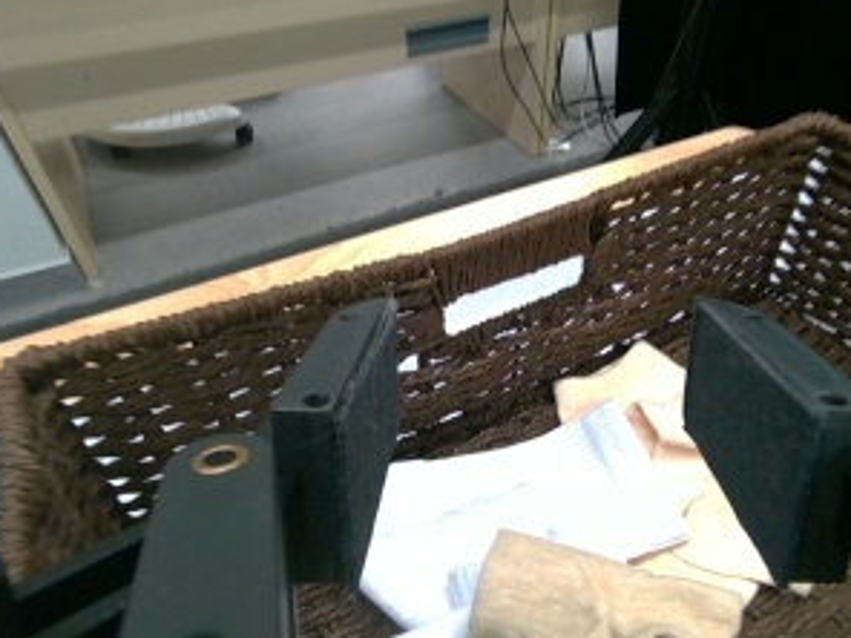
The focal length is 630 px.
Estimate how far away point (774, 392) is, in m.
0.08
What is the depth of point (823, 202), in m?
0.34
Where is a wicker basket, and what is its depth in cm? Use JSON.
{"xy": [800, 222], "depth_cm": 35.4}
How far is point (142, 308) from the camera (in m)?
0.42
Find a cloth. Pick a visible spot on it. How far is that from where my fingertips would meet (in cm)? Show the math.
Where the fingertips would meet: pixel (531, 351), depth ≈ 11.4 cm
Cloth: pixel (567, 604), depth ≈ 19.7 cm
Ahead = object depth − fingertip depth = 19.7 − 11.4 = 8.3 cm
Right of the fingertips ≈ 1.9 cm
Down from the fingertips ≈ 8.6 cm
Straight-line distance = √(ahead² + right² + down²) = √(8.3² + 1.9² + 8.6²) = 12.1 cm
